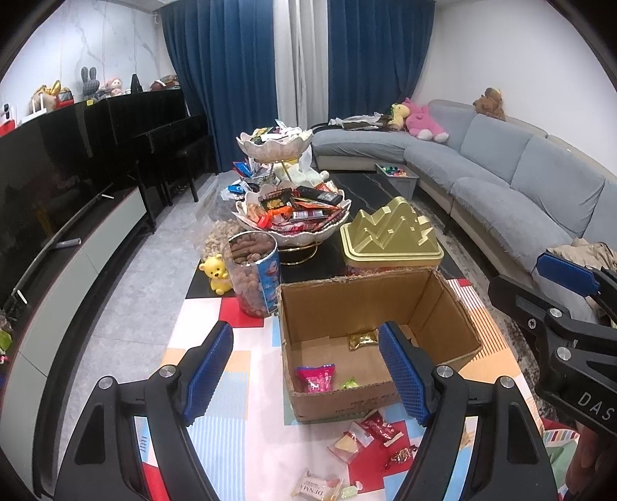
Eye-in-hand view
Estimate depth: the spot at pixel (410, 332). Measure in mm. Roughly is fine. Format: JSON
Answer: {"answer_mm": 396}
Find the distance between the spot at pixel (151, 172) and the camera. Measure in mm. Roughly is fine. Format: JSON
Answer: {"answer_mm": 1491}
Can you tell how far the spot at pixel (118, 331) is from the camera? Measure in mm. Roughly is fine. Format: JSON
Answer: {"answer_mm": 863}
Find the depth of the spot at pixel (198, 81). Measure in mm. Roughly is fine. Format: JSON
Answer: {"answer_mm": 1774}
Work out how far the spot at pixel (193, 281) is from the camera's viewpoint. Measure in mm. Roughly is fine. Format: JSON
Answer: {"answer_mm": 535}
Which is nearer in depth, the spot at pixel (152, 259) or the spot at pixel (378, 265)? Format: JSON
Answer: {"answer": "spot at pixel (378, 265)"}
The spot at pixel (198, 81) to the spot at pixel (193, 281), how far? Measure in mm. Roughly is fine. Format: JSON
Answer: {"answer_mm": 2472}
